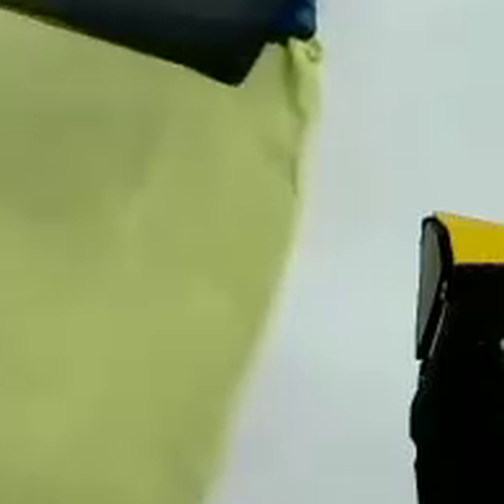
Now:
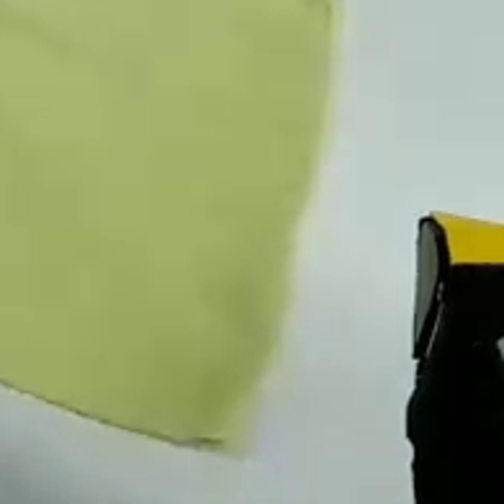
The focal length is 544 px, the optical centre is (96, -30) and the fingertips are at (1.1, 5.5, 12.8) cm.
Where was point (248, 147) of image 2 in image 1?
[199, 314]
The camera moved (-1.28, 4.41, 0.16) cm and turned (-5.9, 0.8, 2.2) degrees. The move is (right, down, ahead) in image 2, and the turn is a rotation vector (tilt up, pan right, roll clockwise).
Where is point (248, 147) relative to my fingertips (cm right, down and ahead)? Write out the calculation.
Match in image 1: (199, 314)
Lens distortion: too large to triangulate
Depth by eye ≈ 18.0 cm
Right of the camera ≈ 5.4 cm
Down from the camera ≈ 6.3 cm
Offset = (right, down, depth) − fingertips = (5.4, 6.3, 18.0) − (1.1, 5.5, 12.8) = (4.3, 0.8, 5.2) cm
Between the fingers? no
